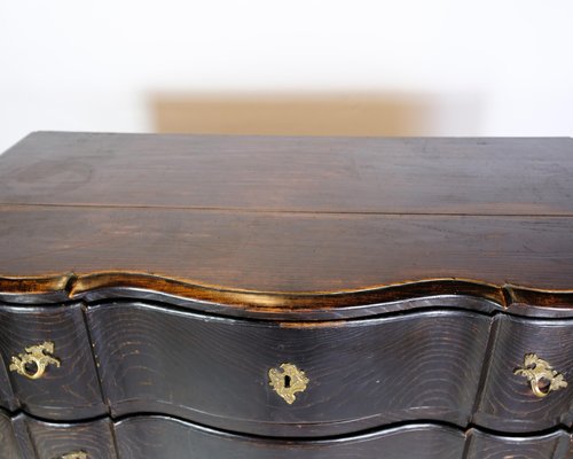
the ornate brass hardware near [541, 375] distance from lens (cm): 114.8
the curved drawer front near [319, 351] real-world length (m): 0.593
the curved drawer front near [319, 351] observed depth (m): 1.145
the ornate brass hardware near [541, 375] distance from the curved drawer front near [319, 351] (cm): 33.9
